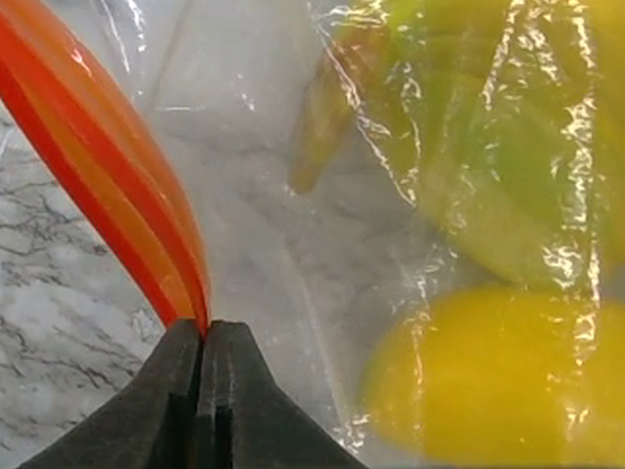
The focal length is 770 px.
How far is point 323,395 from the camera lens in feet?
0.891

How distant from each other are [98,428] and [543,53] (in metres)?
0.202

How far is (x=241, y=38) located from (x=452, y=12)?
82 mm

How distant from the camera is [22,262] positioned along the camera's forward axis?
275 mm

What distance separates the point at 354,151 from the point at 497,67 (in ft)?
0.187

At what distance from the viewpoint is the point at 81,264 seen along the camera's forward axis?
27.6 centimetres

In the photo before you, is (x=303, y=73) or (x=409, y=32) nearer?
(x=409, y=32)

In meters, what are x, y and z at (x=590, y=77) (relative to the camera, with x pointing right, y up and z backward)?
(0.086, 0.049, -0.248)

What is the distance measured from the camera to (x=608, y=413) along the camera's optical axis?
23.8cm

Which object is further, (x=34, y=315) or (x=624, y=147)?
(x=34, y=315)

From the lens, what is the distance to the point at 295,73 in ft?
0.942

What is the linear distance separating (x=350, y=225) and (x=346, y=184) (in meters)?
0.015

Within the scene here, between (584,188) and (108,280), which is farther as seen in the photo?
(108,280)

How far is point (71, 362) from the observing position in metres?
0.272

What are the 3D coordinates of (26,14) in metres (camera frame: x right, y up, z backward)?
(-0.055, 0.043, -0.144)

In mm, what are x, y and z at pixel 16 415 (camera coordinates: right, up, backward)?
(-107, -65, -268)

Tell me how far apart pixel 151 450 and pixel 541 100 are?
0.664 feet

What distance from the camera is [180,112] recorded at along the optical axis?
0.282 metres

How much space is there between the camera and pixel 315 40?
0.289 meters

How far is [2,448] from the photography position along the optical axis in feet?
0.874

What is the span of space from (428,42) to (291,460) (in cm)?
19.7
